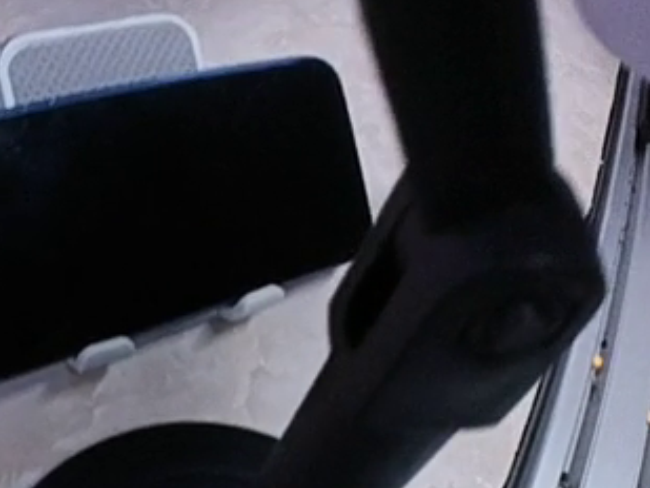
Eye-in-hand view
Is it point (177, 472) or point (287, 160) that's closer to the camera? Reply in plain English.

Point (177, 472) is nearer the lens.

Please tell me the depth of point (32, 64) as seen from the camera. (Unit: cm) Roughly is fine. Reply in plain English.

20 centimetres from the camera.

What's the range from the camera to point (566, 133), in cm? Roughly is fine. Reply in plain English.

40 centimetres or so.

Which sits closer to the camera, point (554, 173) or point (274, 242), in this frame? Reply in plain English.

That would be point (554, 173).

